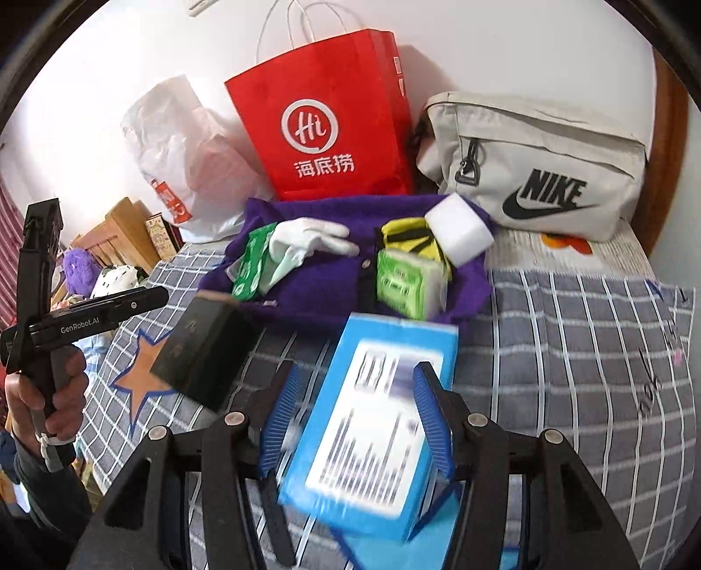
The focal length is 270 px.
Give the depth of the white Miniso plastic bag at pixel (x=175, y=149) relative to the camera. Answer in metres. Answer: 0.30 metres
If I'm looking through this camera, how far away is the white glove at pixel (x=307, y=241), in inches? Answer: 12 inches
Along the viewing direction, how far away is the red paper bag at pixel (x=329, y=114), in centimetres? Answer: 29 centimetres
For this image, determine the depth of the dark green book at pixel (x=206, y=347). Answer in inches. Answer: 9 inches
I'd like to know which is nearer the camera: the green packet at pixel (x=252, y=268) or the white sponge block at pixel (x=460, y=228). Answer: the white sponge block
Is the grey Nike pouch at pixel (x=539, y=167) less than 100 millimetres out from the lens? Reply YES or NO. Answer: NO
